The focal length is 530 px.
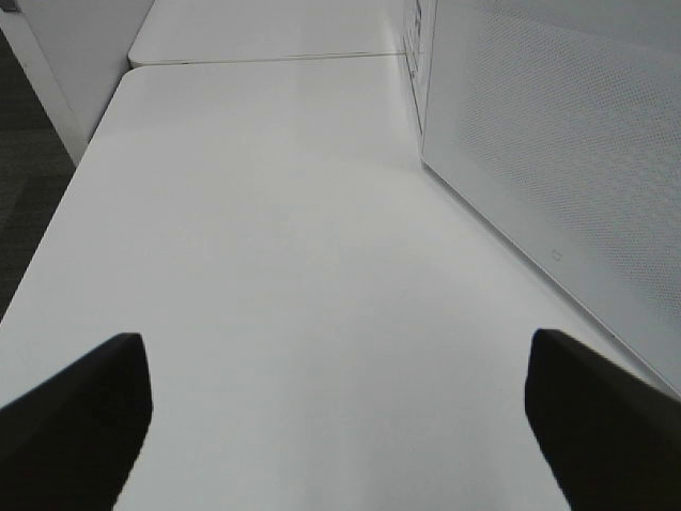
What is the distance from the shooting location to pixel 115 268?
45.4 centimetres

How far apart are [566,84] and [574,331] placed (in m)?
0.178

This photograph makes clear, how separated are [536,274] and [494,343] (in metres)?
0.077

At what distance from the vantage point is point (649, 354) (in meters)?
0.365

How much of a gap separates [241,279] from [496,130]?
9.25 inches

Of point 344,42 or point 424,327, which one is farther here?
point 344,42

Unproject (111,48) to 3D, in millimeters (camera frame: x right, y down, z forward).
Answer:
(-279, -253, 639)

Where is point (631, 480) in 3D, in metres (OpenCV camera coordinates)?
(0.046, 0.035, 0.086)

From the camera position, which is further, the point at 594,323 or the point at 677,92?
the point at 594,323

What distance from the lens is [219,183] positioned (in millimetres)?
519

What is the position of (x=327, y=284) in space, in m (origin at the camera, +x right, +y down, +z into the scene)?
(-0.010, 0.024, 0.431)

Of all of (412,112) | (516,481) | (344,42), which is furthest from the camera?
(344,42)

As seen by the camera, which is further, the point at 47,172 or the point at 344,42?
the point at 47,172

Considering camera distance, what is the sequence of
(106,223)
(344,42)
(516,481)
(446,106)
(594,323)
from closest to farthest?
(516,481) → (594,323) → (446,106) → (106,223) → (344,42)

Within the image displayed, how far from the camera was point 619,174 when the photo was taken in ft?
1.048

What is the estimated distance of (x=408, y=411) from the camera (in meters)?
0.359

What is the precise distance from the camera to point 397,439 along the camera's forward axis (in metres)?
0.347

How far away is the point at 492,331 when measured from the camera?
39.5 centimetres

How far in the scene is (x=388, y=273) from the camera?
17.14 inches

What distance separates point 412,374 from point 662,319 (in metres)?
0.163

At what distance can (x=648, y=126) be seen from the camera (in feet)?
0.947

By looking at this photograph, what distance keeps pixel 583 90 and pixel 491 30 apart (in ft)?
0.276

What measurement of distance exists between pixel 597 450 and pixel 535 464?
0.874 feet
